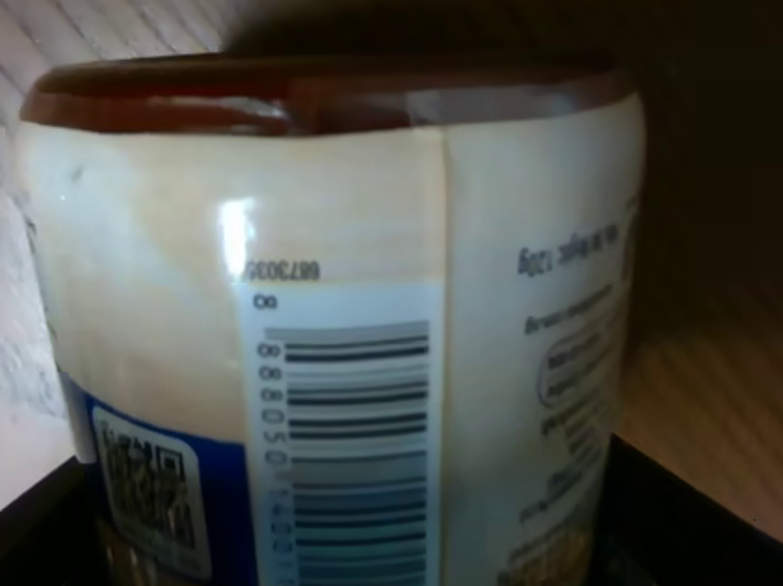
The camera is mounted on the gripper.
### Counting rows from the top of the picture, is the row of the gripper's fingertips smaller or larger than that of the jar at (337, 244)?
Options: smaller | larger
larger

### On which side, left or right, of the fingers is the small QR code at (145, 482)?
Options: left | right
left

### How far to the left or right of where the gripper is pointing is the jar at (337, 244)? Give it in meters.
right 0.001 m

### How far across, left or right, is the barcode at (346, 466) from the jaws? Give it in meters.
right 0.002 m

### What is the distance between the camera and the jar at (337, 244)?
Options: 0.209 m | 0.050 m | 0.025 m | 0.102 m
0.050 m

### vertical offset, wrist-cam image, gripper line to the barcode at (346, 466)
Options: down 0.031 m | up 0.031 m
up 0.031 m

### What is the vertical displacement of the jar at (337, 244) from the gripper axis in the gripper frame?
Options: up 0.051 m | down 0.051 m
up 0.051 m

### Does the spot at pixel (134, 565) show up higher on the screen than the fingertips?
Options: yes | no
no

